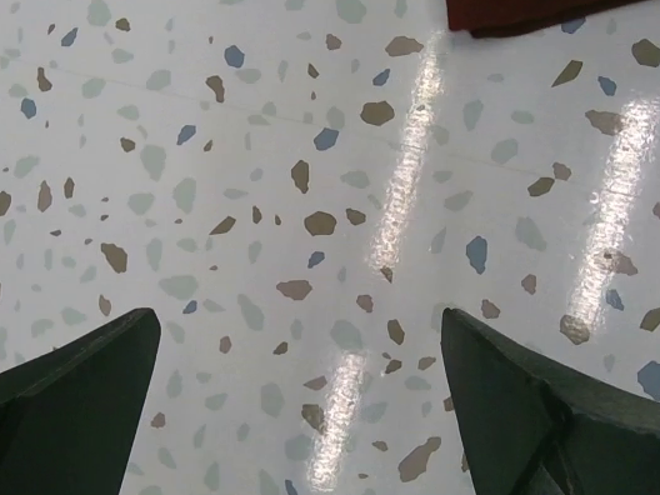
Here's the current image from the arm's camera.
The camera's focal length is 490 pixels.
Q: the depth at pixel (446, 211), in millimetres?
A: 266 millimetres
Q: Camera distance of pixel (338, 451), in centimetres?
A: 27.5 centimetres
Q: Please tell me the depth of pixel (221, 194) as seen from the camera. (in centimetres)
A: 29.8 centimetres
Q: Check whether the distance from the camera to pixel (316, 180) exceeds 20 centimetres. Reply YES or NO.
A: YES
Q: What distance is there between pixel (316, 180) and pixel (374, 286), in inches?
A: 2.7 inches
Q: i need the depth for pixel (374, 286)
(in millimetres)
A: 274 millimetres
